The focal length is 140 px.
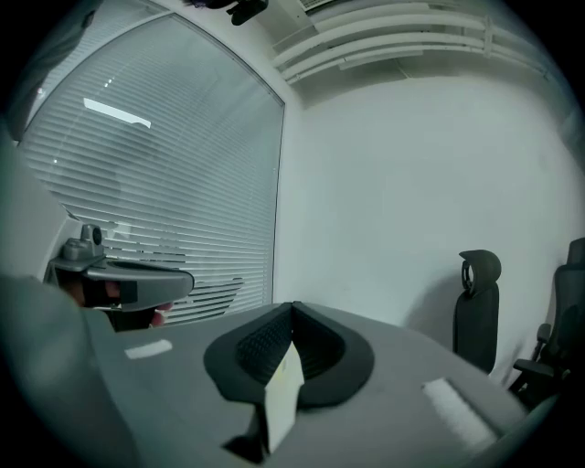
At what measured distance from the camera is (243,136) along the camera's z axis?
0.599 m

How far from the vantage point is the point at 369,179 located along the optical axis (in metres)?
0.783

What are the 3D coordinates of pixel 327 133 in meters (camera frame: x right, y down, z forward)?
(0.292, -0.828, 1.013)

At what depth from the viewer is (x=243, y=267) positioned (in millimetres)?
590

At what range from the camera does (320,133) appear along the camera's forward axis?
105.4 cm

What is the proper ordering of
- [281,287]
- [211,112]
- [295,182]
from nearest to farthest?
1. [211,112]
2. [281,287]
3. [295,182]

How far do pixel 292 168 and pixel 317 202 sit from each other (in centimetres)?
30.1

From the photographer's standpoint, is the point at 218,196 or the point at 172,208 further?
the point at 218,196

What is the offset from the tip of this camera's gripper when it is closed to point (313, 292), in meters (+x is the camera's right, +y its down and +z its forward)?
(0.138, 0.352, 0.764)

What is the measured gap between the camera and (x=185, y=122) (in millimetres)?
361

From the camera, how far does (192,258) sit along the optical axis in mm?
405

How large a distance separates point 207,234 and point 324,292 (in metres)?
0.735

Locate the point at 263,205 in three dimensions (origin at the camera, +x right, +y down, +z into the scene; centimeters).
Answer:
(-15.6, -13.8, 71.1)

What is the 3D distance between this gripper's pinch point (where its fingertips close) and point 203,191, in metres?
0.513

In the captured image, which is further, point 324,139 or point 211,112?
point 324,139

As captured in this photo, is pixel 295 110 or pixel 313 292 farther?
pixel 295 110

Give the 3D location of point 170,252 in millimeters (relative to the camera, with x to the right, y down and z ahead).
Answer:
(-386, 67, 347)

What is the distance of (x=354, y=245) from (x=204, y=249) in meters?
0.761

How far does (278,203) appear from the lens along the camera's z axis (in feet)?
2.522

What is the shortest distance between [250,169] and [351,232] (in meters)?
0.669

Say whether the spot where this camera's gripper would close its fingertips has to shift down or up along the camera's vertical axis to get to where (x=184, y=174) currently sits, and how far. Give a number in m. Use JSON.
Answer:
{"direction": "up", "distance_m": 0.252}

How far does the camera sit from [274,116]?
2.675ft

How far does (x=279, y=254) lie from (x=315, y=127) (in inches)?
46.37

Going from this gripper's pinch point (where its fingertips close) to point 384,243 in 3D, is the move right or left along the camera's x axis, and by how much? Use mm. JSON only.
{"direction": "right", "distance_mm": 514}

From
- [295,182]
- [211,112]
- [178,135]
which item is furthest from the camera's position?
[295,182]

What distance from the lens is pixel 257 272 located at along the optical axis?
65.6cm

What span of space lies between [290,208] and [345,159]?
539 mm
